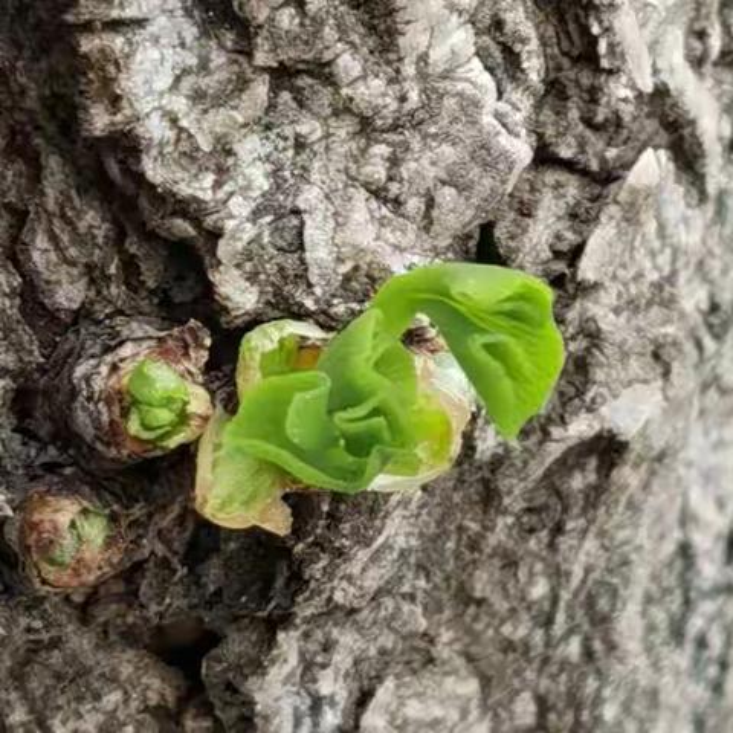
Looking through the camera, the bud at x=125, y=390 is about thirteen centimetres away.
In the real scene, the young leaf at x=164, y=405 and the surface at x=142, y=52 are separated by two centimetres, point to point.
The z-distance from the camera to the curled green leaf at x=486, y=332 is thirteen centimetres.
From the viewpoint of this photo, the surface at x=142, y=52 is thirteen centimetres away.
The distance from the camera to the young leaf at x=164, y=405 is thirteen centimetres.
The green sprout at x=377, y=393 lies at roughly twelve centimetres from the camera.
The distance from the camera to the surface at x=40, y=191 comes out to thirteen centimetres.
The photo places the surface at x=37, y=194 at a depth of thirteen centimetres.
